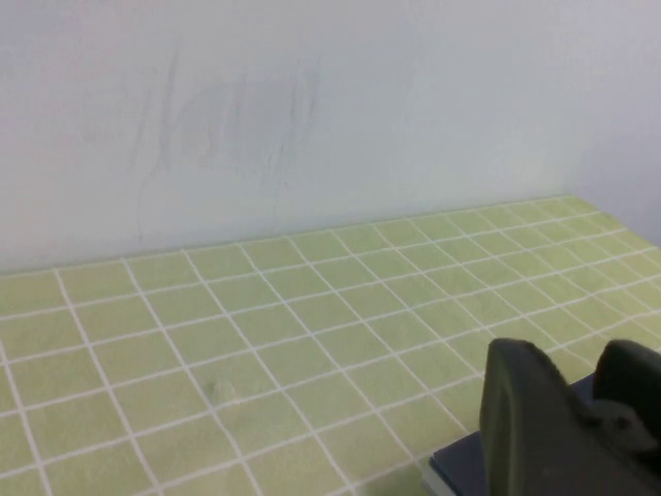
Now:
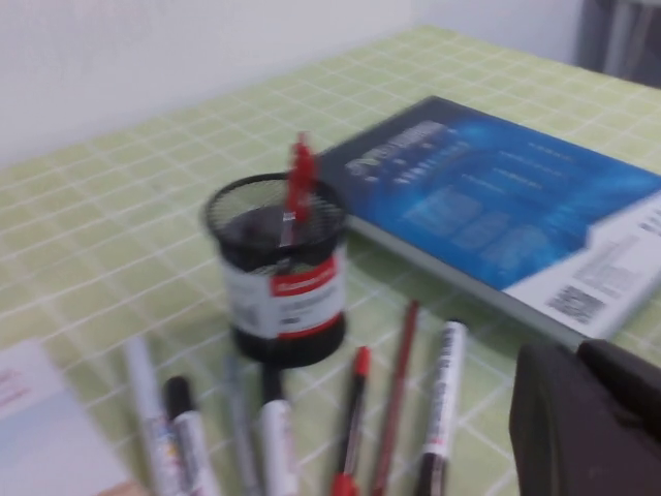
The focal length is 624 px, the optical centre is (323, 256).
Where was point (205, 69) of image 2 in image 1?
[308, 192]
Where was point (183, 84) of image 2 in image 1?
[275, 205]
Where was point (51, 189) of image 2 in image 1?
[49, 346]
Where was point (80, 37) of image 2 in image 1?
[160, 123]
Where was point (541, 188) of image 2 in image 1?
out of view
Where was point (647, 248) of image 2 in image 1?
out of view
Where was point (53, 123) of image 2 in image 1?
[85, 225]
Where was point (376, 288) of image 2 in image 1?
out of view
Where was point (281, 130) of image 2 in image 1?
[400, 320]
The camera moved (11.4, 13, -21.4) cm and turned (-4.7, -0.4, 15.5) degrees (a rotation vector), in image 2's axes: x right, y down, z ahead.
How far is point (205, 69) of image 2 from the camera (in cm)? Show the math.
Match in image 1: (308, 192)
Lens distortion: small
Corrected for the turn = (308, 192) rotated by (4.7, 0.4, -15.5) degrees = (288, 146)
Shift in x = 288 - 205 = 83 px
Pixels from centre = 288 - 323 = -35 px
Depth = (focal length * move right - pixels from centre * move ahead) / shift = (624 * 11.4 - (-35) * (-21.4)) / 83 = (7113.6 - 749) / 83 = 6364.6 / 83 = 76.7 cm
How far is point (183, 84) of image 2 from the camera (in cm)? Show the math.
Match in image 1: (275, 205)
Lens distortion: small
Corrected for the turn = (275, 205) rotated by (4.7, 0.4, -15.5) degrees = (260, 168)
Shift in y = 168 - 84 = 84 px
Pixels from centre = 168 - 256 = -88 px
Depth = (focal length * move down - pixels from centre * move ahead) / shift = (624 * 13 - (-88) * (-21.4)) / 84 = (8112 - 1883.2) / 84 = 6228.8 / 84 = 74.2 cm
